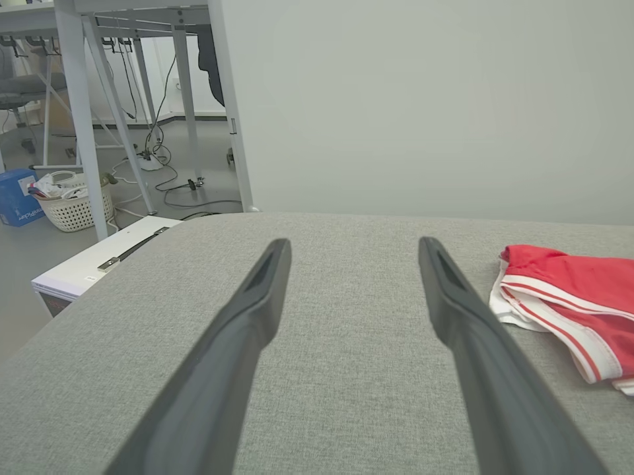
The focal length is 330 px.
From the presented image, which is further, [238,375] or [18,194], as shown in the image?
[18,194]

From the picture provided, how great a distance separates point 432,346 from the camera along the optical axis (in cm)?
25.9

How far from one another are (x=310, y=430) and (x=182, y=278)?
0.761 feet

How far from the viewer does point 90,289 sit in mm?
397

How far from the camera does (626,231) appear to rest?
410 millimetres

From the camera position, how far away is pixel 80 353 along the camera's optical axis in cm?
29.4

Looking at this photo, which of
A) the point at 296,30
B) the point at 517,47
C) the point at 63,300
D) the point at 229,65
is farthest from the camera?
the point at 63,300

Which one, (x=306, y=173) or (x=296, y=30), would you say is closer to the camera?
(x=296, y=30)

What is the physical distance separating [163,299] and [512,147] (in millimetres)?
639

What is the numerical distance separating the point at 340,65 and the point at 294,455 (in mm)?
609

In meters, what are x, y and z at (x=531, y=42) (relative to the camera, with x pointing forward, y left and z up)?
(0.499, -0.363, 0.331)

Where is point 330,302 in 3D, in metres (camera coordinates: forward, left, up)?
(0.313, -0.013, -0.062)

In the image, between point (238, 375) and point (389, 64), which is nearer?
point (238, 375)

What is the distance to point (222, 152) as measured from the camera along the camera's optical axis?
2.188m

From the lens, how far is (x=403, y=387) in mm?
233

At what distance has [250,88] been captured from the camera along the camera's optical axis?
0.661 m

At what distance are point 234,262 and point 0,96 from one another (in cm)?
239.8

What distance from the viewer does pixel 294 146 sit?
0.703 metres

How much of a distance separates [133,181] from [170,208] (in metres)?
0.476

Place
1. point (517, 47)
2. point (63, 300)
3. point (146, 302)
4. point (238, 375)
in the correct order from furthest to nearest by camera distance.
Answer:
1. point (63, 300)
2. point (517, 47)
3. point (146, 302)
4. point (238, 375)

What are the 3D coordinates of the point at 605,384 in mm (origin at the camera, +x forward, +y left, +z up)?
(216, -210, -108)

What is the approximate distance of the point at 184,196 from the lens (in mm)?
1551

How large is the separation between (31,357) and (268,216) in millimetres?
311
